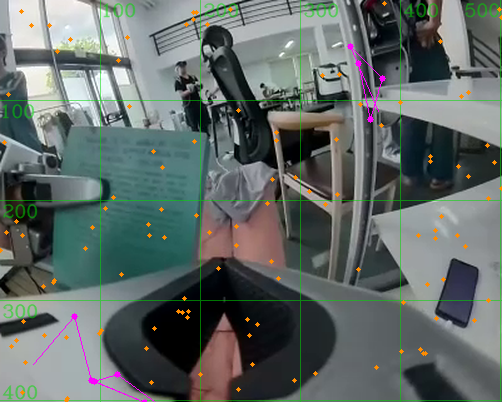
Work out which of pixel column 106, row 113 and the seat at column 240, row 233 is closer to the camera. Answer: Going with the seat at column 240, row 233.
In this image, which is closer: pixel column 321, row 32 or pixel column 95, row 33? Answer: Pretty sure it's pixel column 95, row 33.
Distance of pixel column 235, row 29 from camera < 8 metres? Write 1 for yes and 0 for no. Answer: 1
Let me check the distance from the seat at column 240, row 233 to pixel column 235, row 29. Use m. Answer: Estimated: 6.10 metres.
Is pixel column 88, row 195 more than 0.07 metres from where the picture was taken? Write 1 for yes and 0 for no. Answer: 1
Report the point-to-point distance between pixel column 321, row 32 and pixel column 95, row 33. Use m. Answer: 6.12 metres or so.
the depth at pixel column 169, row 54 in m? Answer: Maybe 4.45 metres.
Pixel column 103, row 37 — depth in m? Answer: Roughly 2.72 metres from the viewpoint.
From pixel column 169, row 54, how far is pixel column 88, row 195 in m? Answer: Best guess: 6.68 metres.
